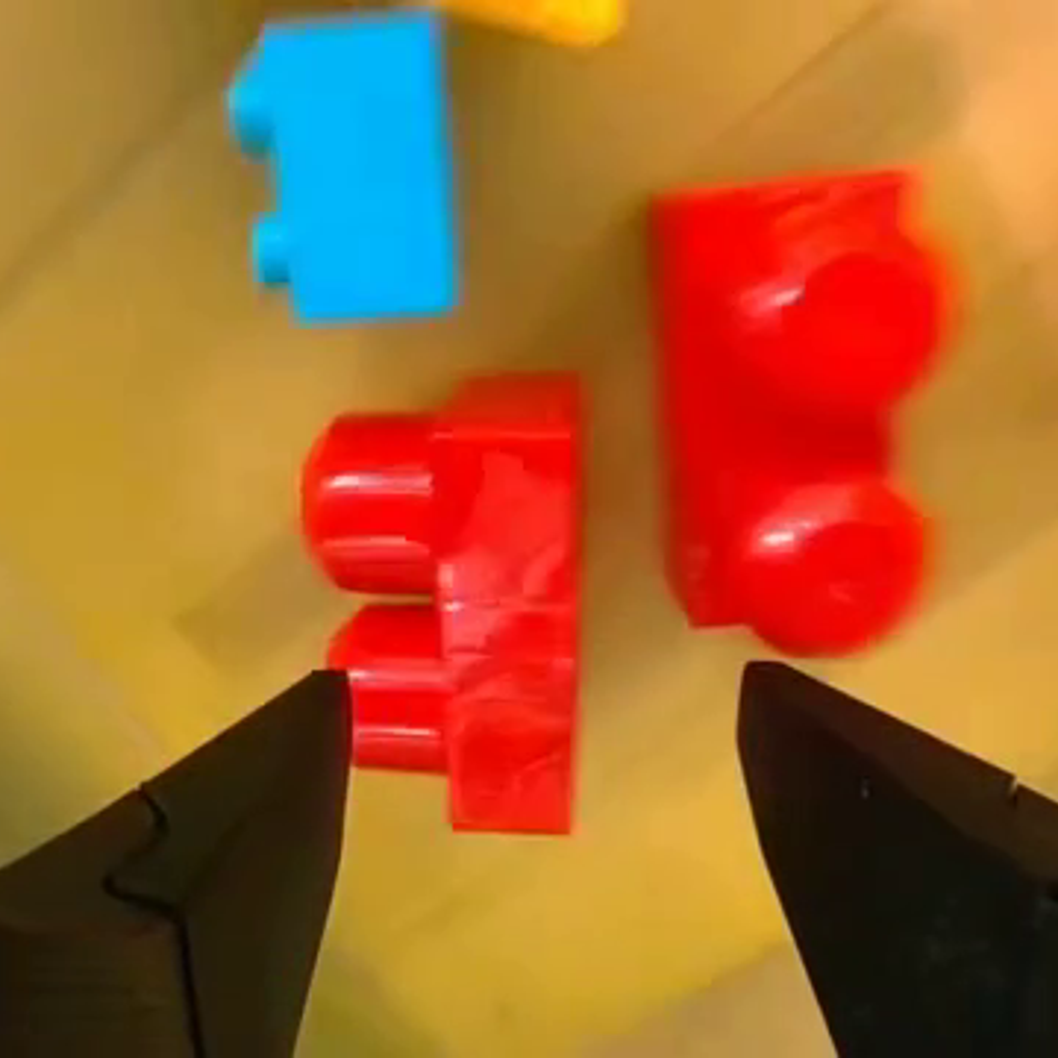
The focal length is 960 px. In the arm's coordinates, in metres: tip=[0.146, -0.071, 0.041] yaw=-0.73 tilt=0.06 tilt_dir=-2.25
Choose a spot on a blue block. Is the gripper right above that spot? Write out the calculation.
Blue block: pixel (357, 168)
Where the gripper would land: (536, 625)
Error right in the picture: about -0.022 m
Error up in the picture: about 0.056 m
Picture right, in the arm's axes = (cos(yaw), sin(yaw)) = (cos(-0.73), sin(-0.73)) = (0.745, -0.667)
Picture up, in the arm's axes = (-sin(yaw), cos(yaw)) = (0.667, 0.745)
Move = error right * picture right + error up * picture up = -0.022 * (0.745, -0.667) + 0.056 * (0.667, 0.745) = (0.021, 0.056) m
New position = tip + move = (0.146, -0.071) + (0.021, 0.056) = (0.167, -0.015) m
Distance to move = sqrt(0.021^2 + 0.056^2) = 0.060 m
Lined up (within 0.02 m)? 0.060 >= 0.02, so no
